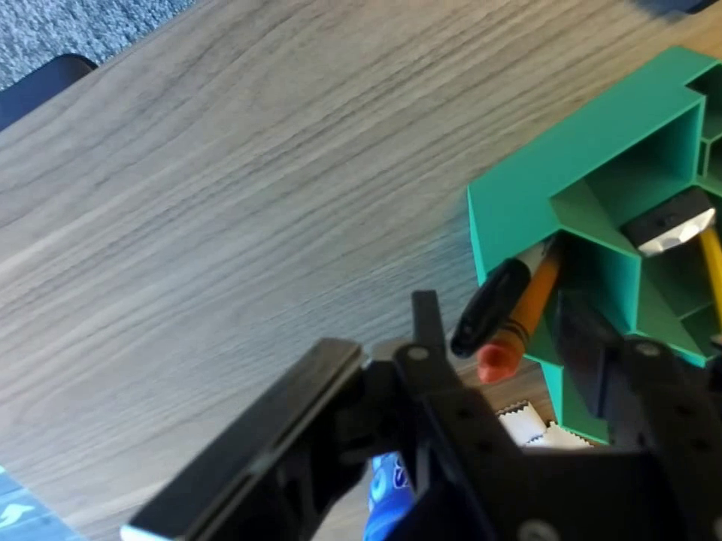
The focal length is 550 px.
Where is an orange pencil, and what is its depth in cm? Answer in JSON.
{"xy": [502, 352], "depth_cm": 18.5}
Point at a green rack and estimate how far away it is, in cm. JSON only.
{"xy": [663, 136], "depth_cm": 20.7}
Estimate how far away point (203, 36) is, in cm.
24.1
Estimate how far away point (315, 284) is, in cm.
29.5
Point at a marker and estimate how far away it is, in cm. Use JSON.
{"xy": [495, 297], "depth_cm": 17.8}
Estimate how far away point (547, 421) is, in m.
0.323
